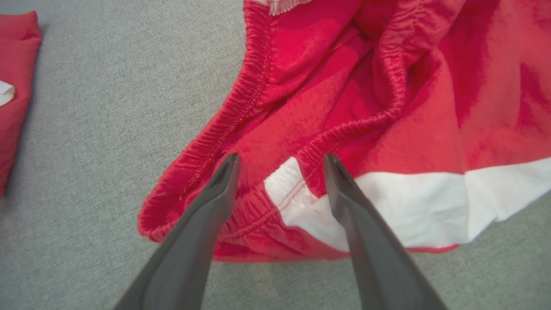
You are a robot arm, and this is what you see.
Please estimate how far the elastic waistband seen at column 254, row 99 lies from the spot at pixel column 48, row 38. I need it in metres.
about 0.229 m
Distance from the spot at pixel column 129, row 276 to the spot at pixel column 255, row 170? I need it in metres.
about 0.101 m
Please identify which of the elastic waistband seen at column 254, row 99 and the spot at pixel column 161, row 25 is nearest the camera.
the elastic waistband seen at column 254, row 99
